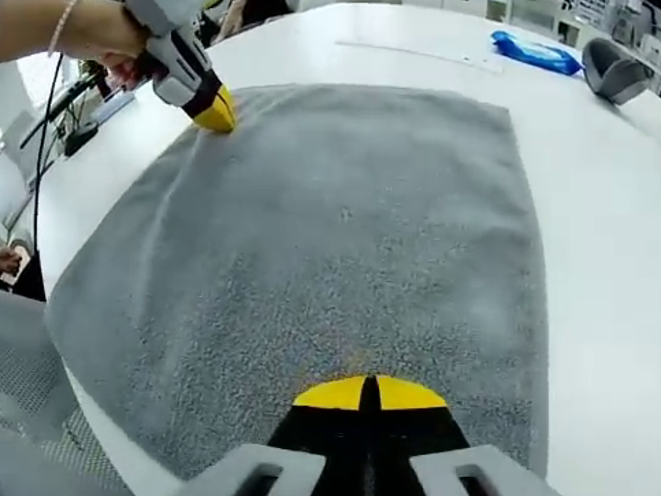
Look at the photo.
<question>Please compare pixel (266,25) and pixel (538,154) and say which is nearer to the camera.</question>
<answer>pixel (538,154)</answer>
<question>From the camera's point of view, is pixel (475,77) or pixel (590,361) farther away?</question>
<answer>pixel (475,77)</answer>
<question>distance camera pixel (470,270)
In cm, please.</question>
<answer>14.2cm</answer>
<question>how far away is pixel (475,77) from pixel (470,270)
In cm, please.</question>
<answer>30.2cm</answer>
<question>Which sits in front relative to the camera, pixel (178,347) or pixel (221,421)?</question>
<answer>pixel (221,421)</answer>
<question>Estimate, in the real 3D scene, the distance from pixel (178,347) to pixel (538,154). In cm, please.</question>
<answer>30.3cm</answer>
